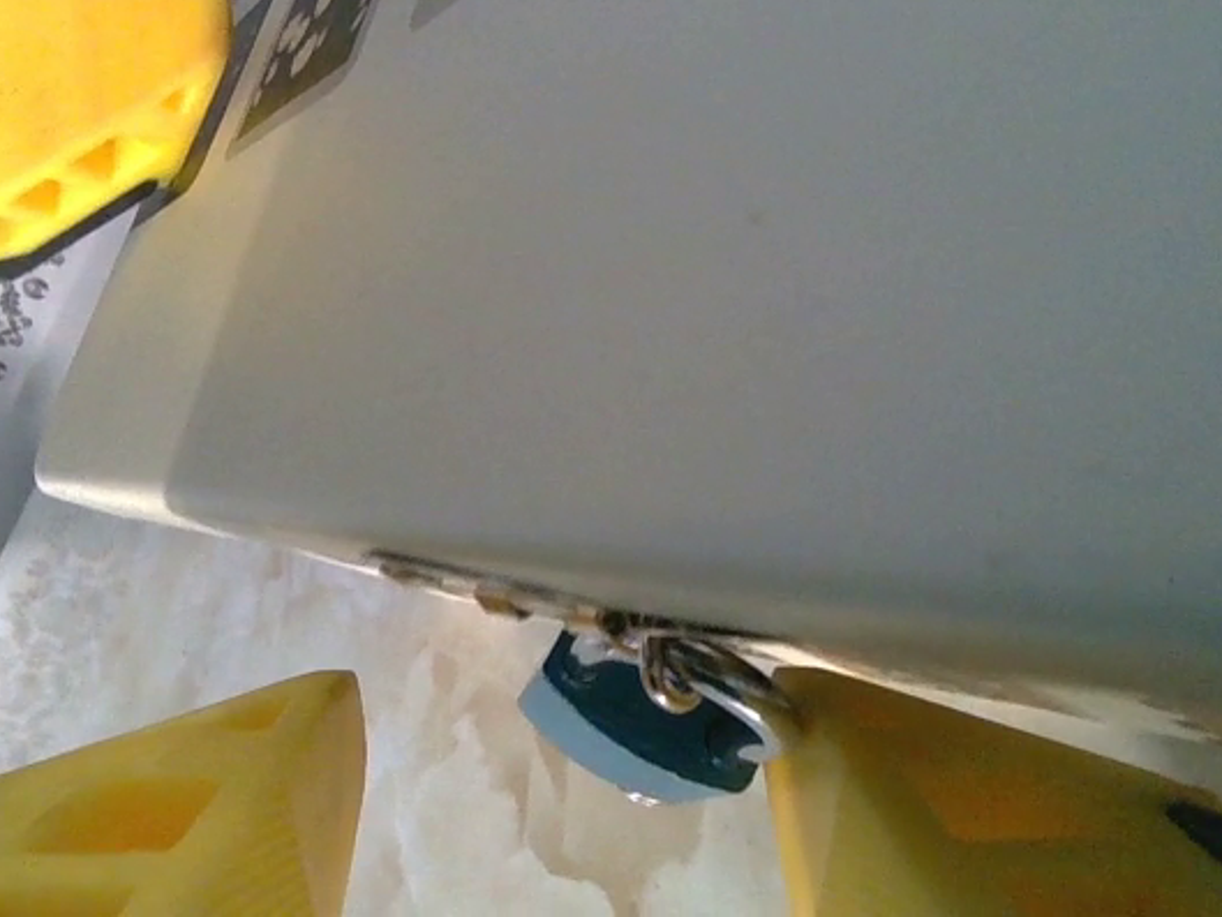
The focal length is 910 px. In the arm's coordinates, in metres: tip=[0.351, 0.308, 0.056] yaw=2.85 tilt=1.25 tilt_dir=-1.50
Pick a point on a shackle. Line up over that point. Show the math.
Shackle: at (710, 682)
Where the gripper would land: (565, 715)
Error right in the image ≈ 0.024 m
Error up in the image ≈ -0.003 m
Image right, in the arm's axes = (cos(yaw), sin(yaw)) = (cos(2.85), sin(2.85)) = (-0.958, 0.287)
Image up, in the arm's axes = (-sin(yaw), cos(yaw)) = (-0.287, -0.958)
Move = error right × image right + error up × image up = 0.024 × (-0.958, 0.287) + (-0.003) × (-0.287, -0.958) = (-0.022, 0.010) m
New position = tip + move = (0.351, 0.308) + (-0.022, 0.010) = (0.329, 0.318) m
Length of the move = √((-0.022)² + 0.010²) = 0.024 m
Already lined up (within 0.02 m)? 0.024 ≥ 0.02, so no
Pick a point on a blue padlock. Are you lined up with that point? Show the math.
Blue padlock: at (617, 735)
Where the gripper would land: (565, 715)
Error right in the image ≈ 0.010 m
Error up in the image ≈ -0.004 m
Image right, in the arm's axes = (cos(yaw), sin(yaw)) = (cos(2.85), sin(2.85)) = (-0.958, 0.287)
Image up, in the arm's axes = (-sin(yaw), cos(yaw)) = (-0.287, -0.958)
Move = error right × image right + error up × image up = 0.010 × (-0.958, 0.287) + (-0.004) × (-0.287, -0.958) = (-0.008, 0.007) m
New position = tip + move = (0.351, 0.308) + (-0.008, 0.007) = (0.343, 0.315) m
Length of the move = √((-0.008)² + 0.007²) = 0.011 m
Lined up (within 0.02 m)? 0.011 < 0.02, so yes
